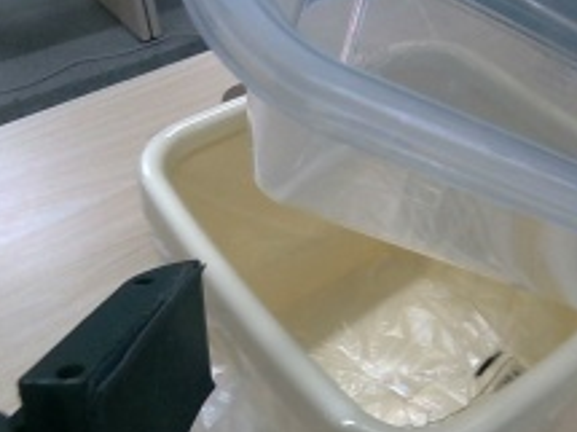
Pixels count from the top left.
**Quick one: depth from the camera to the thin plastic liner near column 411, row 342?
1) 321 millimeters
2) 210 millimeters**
1

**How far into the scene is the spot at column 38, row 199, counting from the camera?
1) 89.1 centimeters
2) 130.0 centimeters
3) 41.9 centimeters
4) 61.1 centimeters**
3

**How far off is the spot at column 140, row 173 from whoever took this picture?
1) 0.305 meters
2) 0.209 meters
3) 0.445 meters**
2

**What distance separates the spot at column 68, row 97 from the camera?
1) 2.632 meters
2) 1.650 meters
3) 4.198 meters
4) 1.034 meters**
2

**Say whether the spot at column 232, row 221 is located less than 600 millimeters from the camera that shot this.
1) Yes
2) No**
1

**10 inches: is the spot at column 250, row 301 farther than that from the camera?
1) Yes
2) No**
2

